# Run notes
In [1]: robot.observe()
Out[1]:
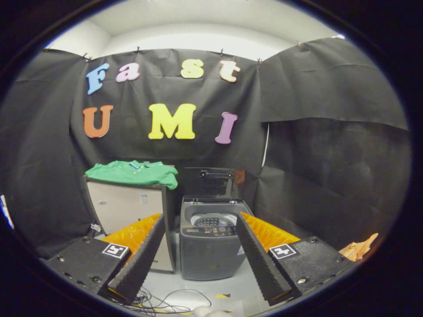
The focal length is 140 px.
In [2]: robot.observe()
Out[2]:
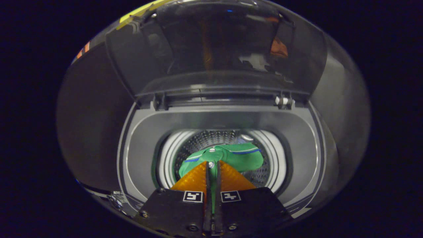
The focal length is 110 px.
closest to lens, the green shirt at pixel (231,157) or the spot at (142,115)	The green shirt at pixel (231,157).
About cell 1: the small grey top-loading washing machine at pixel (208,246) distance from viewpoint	53.0 cm.
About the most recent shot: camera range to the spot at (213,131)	23.6 cm.
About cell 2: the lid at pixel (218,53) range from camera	13.3 cm.
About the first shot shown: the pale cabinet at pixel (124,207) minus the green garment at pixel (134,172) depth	-7.4 cm.
